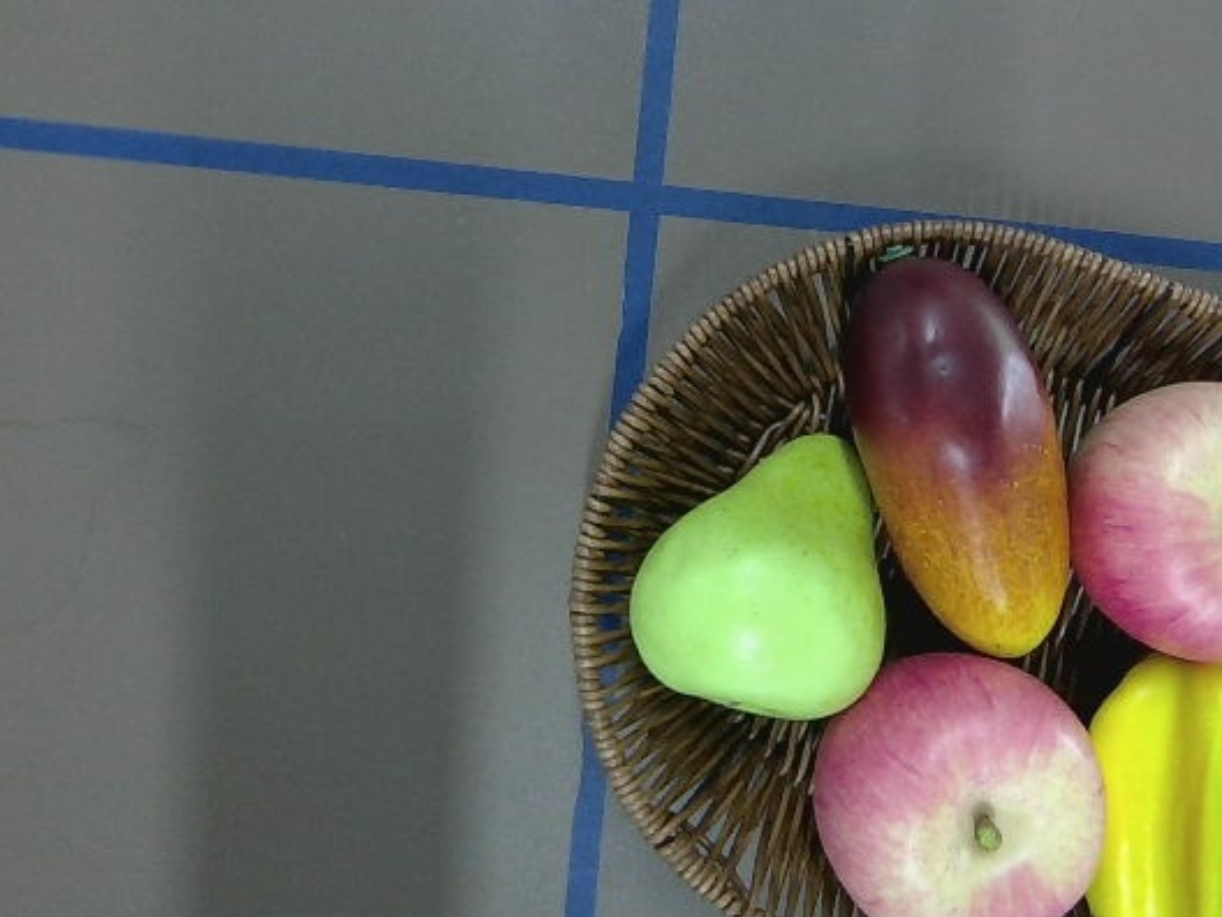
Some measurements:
To wedge a folded napkin into the gap between the yellow starfruit and the green pear, which side of the green pear should it go against, from the camera's view: right or left?
1. left
2. right
-> 2
If this photo were rotated 90 degrees counterclockwise, would the green pear end up above or below the yellow starfruit?
1. above
2. below
-> 2
Were the photo printed and hung upside down on a wall, which of the red-and-orange mango or the green pear would be seen nearer the floor?
1. the red-and-orange mango
2. the green pear
-> 1
Is it true that the red-and-orange mango is anywhere but the right half of the image?
1. no
2. yes
-> 1
Splitting the image down the middle, would the left piece hold more or less of the red-and-orange mango than the right piece?
1. less
2. more
-> 1
